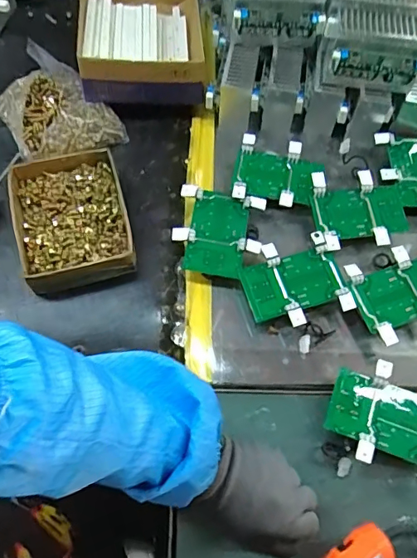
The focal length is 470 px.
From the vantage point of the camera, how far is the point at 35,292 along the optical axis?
1.923 ft

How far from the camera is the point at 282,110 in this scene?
0.689m

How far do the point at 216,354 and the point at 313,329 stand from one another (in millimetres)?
119

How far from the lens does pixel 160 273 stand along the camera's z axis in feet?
1.960

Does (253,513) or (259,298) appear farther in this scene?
(259,298)

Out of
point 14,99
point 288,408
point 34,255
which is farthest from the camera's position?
point 14,99

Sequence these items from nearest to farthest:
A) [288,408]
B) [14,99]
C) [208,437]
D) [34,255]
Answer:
[208,437] < [288,408] < [34,255] < [14,99]

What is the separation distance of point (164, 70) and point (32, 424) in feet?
1.706

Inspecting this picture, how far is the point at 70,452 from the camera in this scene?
28.6 centimetres

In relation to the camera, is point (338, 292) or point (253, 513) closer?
point (253, 513)

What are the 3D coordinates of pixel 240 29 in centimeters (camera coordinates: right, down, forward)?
(4.4, -33.9, 65.3)

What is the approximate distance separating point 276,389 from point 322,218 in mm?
228

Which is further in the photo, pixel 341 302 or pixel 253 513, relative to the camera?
pixel 341 302

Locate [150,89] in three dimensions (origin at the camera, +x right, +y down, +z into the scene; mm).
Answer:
(-81, -263, 667)

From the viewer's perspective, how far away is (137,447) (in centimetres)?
34.1

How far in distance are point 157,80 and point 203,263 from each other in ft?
0.880

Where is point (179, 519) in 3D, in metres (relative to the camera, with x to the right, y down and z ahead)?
(-0.029, 0.242, 0.470)

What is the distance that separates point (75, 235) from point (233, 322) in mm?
226

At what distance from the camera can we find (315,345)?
56.2cm

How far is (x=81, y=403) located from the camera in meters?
0.297

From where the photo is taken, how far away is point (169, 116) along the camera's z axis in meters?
0.709

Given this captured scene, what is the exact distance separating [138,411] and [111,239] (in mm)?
296

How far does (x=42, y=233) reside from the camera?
599 millimetres
